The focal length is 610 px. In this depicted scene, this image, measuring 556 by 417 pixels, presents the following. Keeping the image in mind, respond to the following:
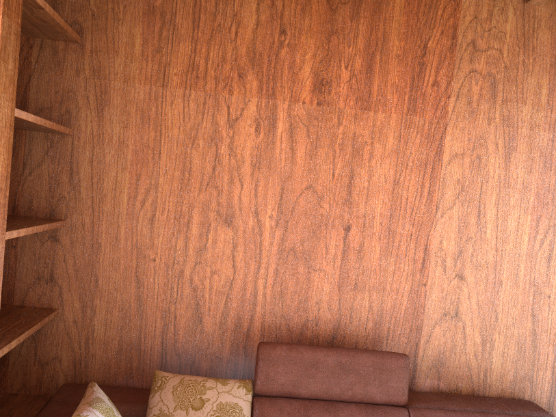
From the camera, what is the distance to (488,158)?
2684mm

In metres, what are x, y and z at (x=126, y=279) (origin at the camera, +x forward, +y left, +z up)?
(2.57, 0.64, -0.30)

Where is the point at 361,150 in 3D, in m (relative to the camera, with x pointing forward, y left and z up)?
(2.64, -0.36, 0.25)

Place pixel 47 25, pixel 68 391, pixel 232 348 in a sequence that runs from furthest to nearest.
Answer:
pixel 232 348 > pixel 68 391 > pixel 47 25

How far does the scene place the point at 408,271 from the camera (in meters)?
2.67

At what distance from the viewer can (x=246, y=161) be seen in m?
2.60

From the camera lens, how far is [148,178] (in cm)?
257

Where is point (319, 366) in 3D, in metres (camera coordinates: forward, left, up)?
(2.42, -0.17, -0.64)

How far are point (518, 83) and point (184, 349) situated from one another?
1.87m

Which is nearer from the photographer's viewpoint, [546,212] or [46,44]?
[46,44]

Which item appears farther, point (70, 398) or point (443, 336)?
point (443, 336)

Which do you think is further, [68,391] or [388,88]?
[388,88]

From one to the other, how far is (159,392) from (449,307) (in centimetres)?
131

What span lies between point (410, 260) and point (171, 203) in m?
1.07

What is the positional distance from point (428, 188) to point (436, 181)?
0.05 m

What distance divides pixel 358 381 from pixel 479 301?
27.6 inches

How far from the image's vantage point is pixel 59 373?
2564 mm

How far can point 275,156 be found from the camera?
261 cm

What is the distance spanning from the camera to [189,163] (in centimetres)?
258

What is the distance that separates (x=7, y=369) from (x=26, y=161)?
0.88 m

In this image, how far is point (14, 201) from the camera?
2.53 meters

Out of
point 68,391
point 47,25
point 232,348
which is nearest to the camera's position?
point 47,25

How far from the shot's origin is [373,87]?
8.64 feet
